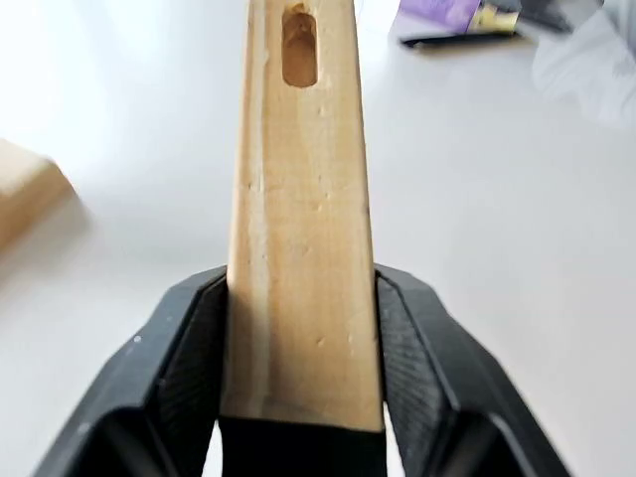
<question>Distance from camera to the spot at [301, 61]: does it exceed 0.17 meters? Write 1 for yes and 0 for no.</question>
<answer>0</answer>
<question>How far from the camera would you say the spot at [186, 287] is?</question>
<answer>0.073 meters.</answer>
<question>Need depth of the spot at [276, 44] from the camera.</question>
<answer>0.106 meters.</answer>
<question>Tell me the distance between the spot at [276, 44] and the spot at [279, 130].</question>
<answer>0.035 meters.</answer>
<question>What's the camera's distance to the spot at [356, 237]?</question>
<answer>0.087 meters.</answer>
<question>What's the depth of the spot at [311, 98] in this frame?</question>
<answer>0.101 meters.</answer>
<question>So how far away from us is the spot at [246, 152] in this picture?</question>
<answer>0.096 meters.</answer>
